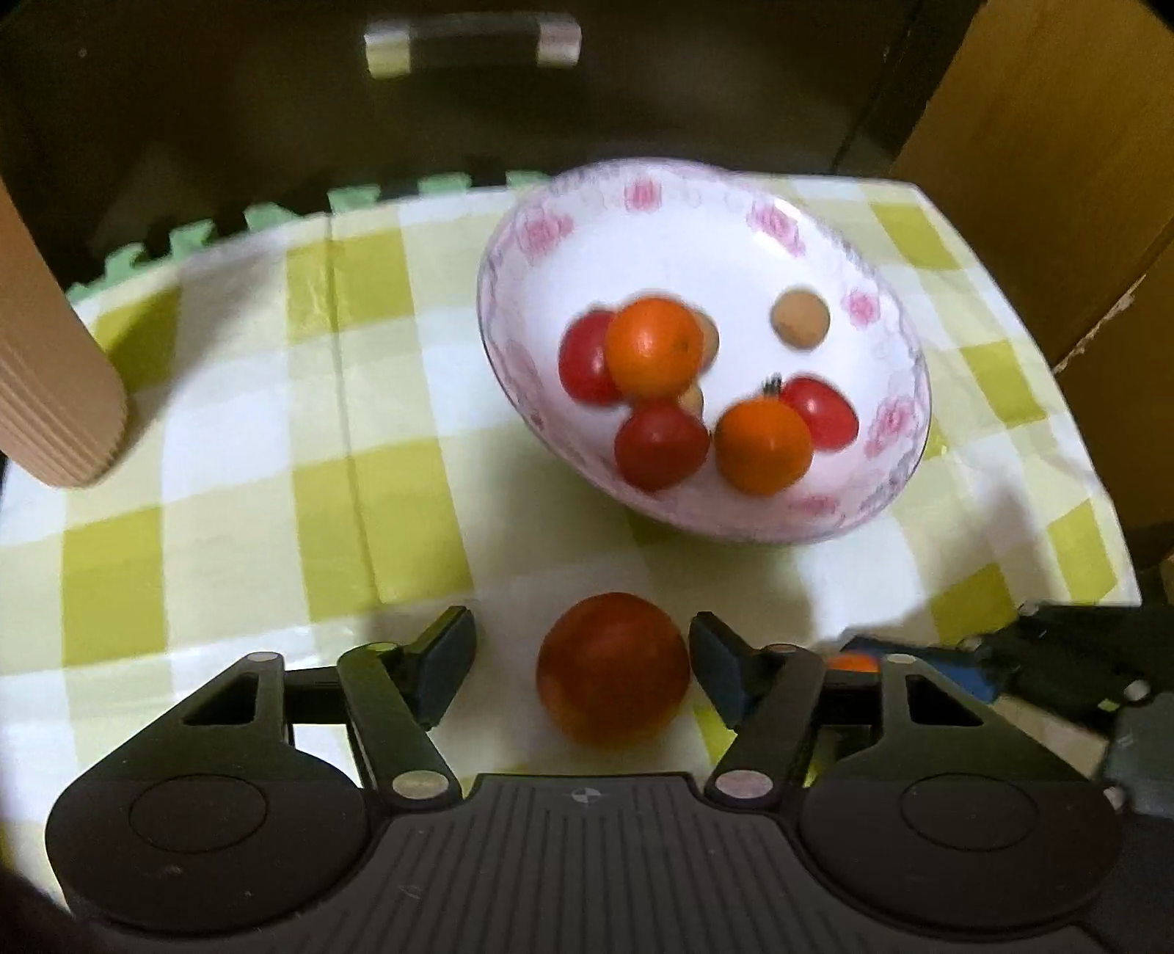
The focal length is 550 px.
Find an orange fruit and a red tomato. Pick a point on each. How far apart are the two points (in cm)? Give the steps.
Orange fruit: pixel (764, 448), depth ≈ 16.8 cm
Red tomato: pixel (585, 376), depth ≈ 17.6 cm
Gap across the image ≈ 6.2 cm
Depth gap = 17.6 - 16.8 = 0.8 cm
Straight-line distance = √(gap across the image² + depth gap²) = √(6.2² + 0.8²) = 6.3 cm
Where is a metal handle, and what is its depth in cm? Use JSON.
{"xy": [450, 41], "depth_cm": 16.0}
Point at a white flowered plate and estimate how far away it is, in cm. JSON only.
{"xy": [605, 233], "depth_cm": 21.9}
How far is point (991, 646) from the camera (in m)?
0.123
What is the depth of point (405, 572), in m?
0.168
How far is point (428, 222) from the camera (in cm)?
22.4
